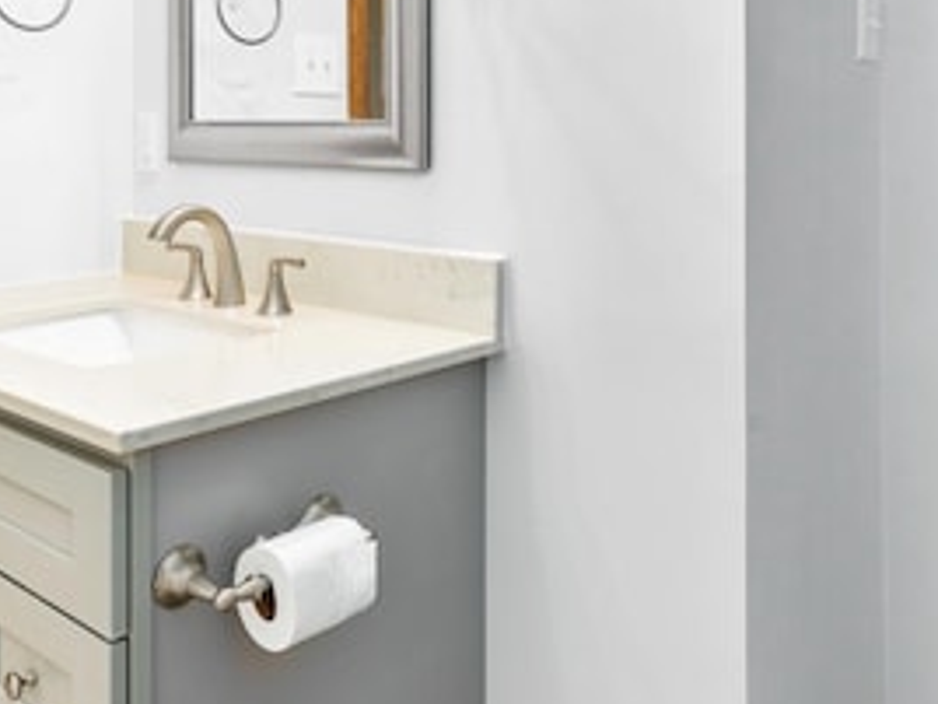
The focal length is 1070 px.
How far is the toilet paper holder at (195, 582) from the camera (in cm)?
101.9
